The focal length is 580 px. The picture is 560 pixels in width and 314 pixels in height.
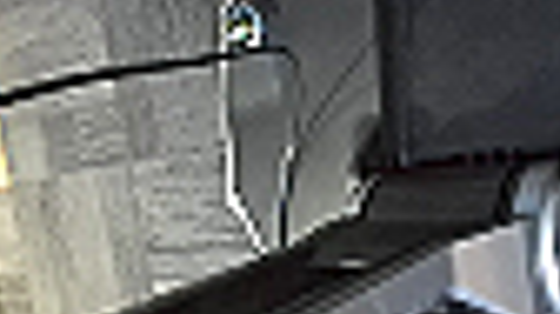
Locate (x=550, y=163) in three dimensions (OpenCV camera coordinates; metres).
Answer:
(0.204, 0.005, 0.422)

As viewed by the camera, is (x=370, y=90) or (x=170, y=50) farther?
(x=170, y=50)

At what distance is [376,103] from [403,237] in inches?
8.45

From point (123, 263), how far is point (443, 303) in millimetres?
1213

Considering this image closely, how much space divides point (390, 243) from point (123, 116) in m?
1.077

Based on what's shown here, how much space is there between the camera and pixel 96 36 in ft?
4.544

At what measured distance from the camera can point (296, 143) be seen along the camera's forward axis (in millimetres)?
651

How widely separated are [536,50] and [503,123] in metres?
0.071

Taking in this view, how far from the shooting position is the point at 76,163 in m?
1.525

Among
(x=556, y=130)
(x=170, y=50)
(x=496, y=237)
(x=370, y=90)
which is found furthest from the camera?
(x=170, y=50)

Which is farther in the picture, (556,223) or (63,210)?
(63,210)

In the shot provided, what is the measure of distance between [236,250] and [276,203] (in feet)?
1.731

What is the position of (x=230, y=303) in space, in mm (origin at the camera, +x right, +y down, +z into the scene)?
(-28, 87, 348)

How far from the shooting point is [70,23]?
1451mm

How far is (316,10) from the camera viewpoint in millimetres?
629

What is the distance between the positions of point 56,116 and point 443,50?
1.228 metres

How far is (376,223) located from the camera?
447 millimetres

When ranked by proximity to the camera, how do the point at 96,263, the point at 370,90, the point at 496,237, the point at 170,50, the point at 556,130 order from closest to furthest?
1. the point at 496,237
2. the point at 556,130
3. the point at 370,90
4. the point at 170,50
5. the point at 96,263

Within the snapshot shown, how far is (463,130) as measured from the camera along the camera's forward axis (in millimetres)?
539

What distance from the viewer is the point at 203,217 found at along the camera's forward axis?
1.230 metres

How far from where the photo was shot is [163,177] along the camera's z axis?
129.6 cm

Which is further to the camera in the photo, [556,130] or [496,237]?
[556,130]

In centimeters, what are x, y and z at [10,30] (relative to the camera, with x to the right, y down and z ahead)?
(-72.0, -34.1, 164.6)
